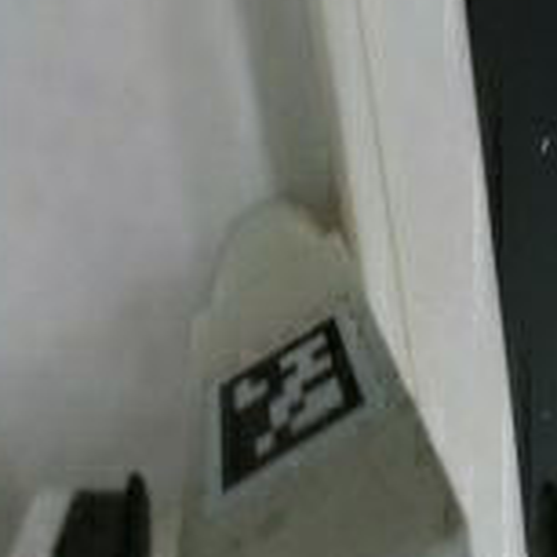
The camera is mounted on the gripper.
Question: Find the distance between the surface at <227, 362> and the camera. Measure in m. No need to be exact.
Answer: I'd estimate 0.10 m.

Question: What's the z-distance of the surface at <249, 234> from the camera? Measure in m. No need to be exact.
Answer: That's 0.14 m.

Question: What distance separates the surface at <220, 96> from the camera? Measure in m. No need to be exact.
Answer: Estimated at 0.13 m.

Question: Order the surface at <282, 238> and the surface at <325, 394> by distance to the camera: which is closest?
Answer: The surface at <325, 394>, it seems.

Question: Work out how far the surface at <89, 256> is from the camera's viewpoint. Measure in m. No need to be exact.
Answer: It's about 0.14 m away.

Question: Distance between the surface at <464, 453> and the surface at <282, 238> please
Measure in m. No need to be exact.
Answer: I'd say 0.05 m.

